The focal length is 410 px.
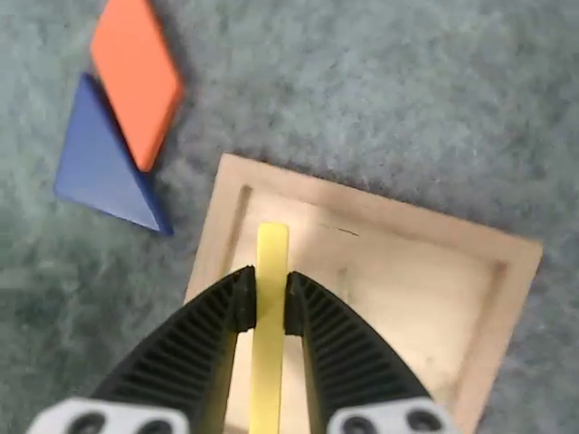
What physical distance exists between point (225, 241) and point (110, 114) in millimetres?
65

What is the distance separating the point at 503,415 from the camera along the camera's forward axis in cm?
16.4

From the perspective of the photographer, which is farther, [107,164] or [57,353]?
[57,353]

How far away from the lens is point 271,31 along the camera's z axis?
154 mm

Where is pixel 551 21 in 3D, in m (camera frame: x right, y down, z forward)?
(0.091, -0.070, 0.146)

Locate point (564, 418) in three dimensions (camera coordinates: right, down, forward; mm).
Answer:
(107, 81, 163)

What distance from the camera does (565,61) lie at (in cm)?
14.7

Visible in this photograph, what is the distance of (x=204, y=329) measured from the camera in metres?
0.099

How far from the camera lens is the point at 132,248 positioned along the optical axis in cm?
16.5

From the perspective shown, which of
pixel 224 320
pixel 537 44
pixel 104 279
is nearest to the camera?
pixel 224 320

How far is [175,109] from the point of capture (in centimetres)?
15.6

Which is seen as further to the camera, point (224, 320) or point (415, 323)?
point (415, 323)

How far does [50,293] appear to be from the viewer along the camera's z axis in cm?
17.0

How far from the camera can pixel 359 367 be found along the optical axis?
0.090m

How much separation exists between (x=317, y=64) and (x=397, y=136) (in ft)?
0.132

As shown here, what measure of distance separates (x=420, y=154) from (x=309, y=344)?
0.089 metres

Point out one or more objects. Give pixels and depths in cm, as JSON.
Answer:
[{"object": "tray", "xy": [408, 298], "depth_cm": 15.9}]
